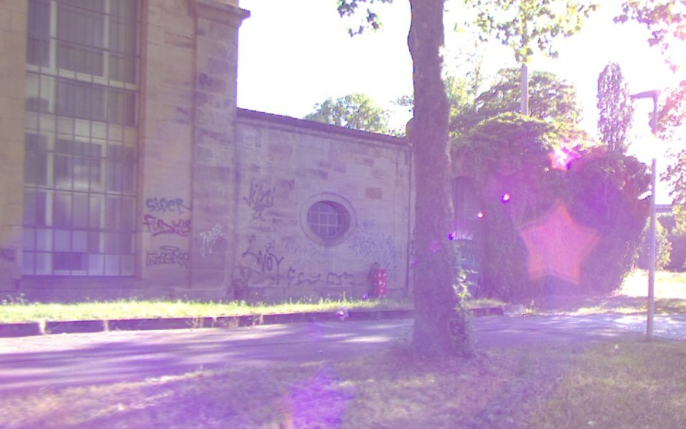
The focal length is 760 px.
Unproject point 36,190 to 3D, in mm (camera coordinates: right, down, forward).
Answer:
(-6181, -444, 15790)

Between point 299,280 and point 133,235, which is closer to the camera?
point 133,235

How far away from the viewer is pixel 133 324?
1289cm

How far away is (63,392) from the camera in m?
7.39

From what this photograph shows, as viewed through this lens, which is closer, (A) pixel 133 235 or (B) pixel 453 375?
(B) pixel 453 375

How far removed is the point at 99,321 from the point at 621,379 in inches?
324

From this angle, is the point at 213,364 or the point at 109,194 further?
the point at 109,194

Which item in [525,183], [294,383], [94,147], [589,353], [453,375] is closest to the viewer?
[294,383]

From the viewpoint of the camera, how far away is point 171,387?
7501 mm

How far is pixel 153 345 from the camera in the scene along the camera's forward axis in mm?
11270

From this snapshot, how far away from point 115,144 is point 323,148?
5.58 meters

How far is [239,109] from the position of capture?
60.7ft

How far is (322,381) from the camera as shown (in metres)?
7.64

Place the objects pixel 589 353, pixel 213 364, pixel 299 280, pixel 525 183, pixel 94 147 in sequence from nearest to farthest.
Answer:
pixel 213 364
pixel 589 353
pixel 94 147
pixel 299 280
pixel 525 183

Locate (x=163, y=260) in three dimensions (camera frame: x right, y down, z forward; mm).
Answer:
(-3978, 1016, 17114)

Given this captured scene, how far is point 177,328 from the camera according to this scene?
43.3ft

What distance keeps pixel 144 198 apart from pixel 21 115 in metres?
2.92

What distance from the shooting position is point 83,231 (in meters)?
16.4

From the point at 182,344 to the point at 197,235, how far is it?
21.0 ft

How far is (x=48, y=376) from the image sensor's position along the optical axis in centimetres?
875

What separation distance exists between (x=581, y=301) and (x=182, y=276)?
13137 mm

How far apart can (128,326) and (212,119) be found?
21.3 ft

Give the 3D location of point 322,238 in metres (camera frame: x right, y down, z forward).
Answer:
(-0.51, 0.63, 20.14)
